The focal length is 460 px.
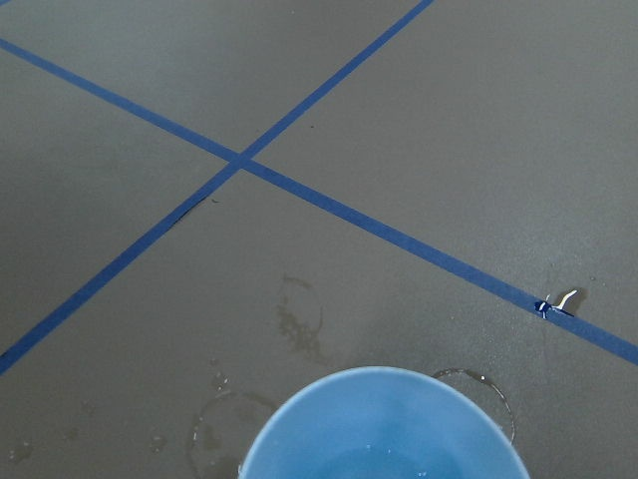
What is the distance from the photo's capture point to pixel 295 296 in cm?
25.0

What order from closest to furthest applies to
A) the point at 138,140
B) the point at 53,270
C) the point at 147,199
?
the point at 53,270 < the point at 147,199 < the point at 138,140

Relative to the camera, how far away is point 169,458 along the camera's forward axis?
0.665 feet

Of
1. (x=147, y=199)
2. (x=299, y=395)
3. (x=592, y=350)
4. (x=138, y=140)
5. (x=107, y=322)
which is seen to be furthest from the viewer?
(x=138, y=140)

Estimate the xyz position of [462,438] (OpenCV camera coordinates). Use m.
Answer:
(0.044, 0.062, 0.141)

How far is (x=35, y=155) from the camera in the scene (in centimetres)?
33.5

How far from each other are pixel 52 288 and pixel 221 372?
0.381ft

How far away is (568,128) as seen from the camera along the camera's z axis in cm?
32.3

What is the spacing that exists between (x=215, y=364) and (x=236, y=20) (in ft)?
1.146

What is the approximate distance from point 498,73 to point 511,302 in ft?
0.696

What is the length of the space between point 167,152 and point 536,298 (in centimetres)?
25.6

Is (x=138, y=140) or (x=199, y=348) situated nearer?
(x=199, y=348)

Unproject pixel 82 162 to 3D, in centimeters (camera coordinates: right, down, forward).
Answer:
(-16.9, -5.4, 32.7)

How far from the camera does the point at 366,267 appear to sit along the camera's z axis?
0.259 metres

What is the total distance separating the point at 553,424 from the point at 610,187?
16.2 centimetres

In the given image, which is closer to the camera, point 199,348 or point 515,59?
point 199,348

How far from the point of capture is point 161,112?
35.8 centimetres

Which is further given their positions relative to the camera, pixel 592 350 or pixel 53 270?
pixel 53 270

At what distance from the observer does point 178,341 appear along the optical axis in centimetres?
23.7

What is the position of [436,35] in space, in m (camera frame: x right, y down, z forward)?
(0.104, -0.180, 0.408)

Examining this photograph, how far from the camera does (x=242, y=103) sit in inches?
14.17

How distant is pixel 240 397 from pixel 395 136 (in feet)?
0.673

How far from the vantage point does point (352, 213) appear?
11.21 inches
